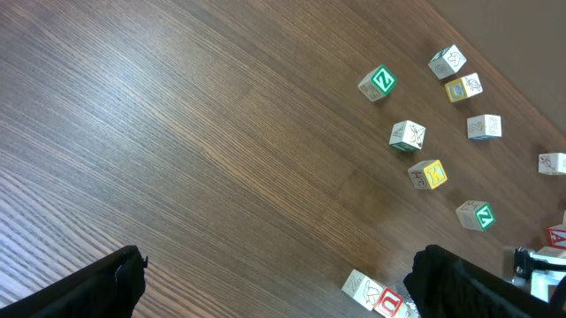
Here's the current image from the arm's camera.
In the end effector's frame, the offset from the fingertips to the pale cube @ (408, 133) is 0.159 metres to the right, 0.058 metres down and 0.270 metres forward.
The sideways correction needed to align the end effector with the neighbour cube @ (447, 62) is 0.225 metres to the right.
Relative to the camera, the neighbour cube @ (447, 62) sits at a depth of 0.392 metres.
